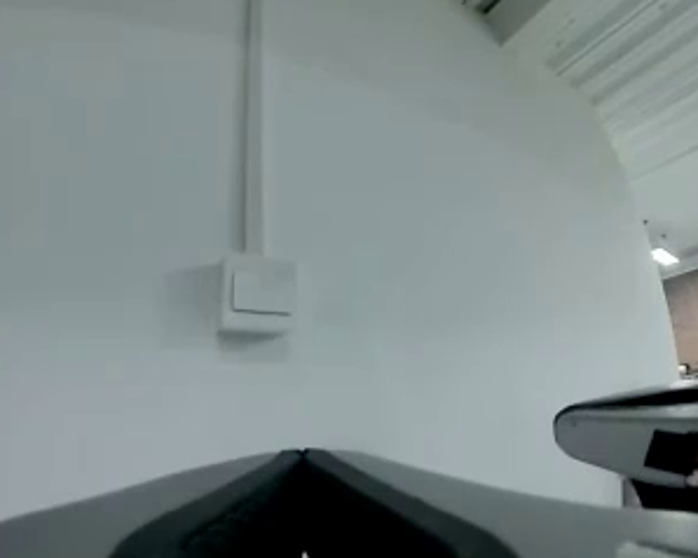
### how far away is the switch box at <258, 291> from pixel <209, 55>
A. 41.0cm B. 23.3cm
A

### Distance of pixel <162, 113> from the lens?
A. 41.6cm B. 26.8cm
A

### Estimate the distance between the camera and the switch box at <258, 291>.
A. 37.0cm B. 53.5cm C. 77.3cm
A

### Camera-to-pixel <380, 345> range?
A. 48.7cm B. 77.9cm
A

